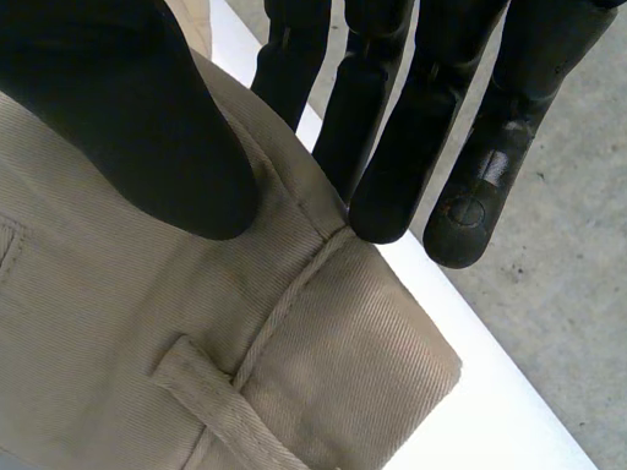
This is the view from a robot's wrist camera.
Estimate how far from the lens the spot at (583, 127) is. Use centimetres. about 55.4 cm
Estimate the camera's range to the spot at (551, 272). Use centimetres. about 57.9 cm
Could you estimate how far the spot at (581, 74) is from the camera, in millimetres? about 553 mm
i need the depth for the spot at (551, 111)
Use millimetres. about 570 mm
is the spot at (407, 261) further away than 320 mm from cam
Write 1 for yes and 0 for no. 1
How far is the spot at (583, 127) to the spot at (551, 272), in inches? about 6.7 in
